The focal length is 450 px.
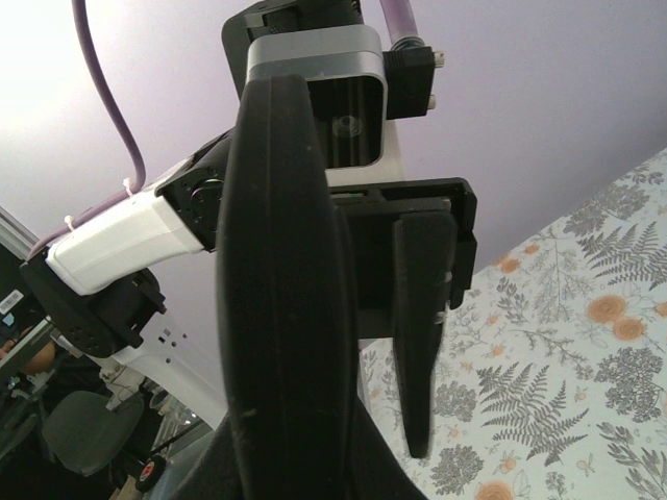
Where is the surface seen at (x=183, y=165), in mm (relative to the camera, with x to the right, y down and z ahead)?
(-102, -58, 297)

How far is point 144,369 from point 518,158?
2.044 ft

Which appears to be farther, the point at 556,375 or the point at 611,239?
the point at 611,239

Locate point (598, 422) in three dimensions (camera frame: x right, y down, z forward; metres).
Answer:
(0.253, 0.166, 0.449)

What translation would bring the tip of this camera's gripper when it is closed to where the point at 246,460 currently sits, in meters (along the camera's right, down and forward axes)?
(-0.004, -0.008, -0.039)

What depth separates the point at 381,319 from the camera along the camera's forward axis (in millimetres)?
200

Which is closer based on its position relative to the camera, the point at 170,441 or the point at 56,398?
the point at 170,441

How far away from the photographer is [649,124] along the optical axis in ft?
2.355

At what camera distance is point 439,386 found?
61.6cm

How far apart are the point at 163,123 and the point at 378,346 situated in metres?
0.507

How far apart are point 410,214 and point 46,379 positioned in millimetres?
3814

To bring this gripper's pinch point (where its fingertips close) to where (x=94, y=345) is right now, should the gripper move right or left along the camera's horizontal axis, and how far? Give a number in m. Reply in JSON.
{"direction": "left", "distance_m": 0.233}

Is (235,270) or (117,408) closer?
(235,270)

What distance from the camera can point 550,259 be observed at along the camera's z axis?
25.90 inches

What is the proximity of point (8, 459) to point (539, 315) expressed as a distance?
3181 millimetres

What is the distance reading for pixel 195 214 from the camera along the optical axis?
28.9cm

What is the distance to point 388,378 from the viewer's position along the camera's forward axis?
0.696 metres

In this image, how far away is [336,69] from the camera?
137 mm

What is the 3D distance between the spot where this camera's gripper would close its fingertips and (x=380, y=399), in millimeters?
611

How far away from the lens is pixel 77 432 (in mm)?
1825

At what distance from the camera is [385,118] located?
0.491 ft

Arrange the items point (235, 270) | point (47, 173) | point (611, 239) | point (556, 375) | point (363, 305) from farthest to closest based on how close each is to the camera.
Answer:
point (47, 173) > point (611, 239) > point (556, 375) > point (363, 305) > point (235, 270)

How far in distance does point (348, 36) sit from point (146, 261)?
268mm

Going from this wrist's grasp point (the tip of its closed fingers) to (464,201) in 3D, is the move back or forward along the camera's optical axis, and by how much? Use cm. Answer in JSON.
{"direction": "forward", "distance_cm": 9.2}

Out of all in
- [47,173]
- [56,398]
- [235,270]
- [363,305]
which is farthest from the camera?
[56,398]

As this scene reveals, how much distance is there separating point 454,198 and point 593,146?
0.659 meters

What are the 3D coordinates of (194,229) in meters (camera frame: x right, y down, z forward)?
(-0.096, -0.014, 0.302)
